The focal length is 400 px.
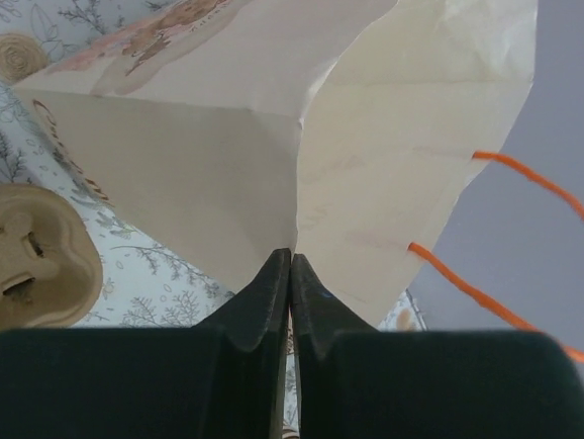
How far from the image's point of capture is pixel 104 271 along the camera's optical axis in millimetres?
362

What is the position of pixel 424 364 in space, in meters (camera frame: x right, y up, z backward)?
(0.011, -0.012, -0.031)

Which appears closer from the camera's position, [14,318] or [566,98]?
[14,318]

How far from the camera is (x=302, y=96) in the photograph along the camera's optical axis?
110 millimetres

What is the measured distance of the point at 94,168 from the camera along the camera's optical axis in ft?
0.817

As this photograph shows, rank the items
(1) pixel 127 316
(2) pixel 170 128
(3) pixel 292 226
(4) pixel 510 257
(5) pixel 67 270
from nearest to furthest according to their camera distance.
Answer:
(3) pixel 292 226 < (2) pixel 170 128 < (5) pixel 67 270 < (1) pixel 127 316 < (4) pixel 510 257

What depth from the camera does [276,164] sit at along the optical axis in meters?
0.123

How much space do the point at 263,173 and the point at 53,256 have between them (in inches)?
9.29

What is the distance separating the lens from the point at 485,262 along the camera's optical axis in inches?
20.54

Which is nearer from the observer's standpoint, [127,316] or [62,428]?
[62,428]

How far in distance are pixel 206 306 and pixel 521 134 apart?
361mm

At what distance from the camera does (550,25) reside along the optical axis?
11.31 inches

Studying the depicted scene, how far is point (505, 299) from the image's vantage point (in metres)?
0.547

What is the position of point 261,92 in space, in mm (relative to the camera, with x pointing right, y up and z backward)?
(-9, 39, -121)

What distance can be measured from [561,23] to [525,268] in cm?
29.5

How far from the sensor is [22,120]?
0.302 meters

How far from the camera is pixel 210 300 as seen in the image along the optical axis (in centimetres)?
44.0

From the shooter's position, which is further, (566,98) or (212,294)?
(212,294)

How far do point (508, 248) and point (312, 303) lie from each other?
460 mm

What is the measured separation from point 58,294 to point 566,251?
484 mm

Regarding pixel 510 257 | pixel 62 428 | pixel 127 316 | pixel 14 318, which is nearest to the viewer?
pixel 62 428

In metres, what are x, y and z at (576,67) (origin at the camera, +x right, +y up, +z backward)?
(0.216, 0.115, -0.294)

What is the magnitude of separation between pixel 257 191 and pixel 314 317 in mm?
65
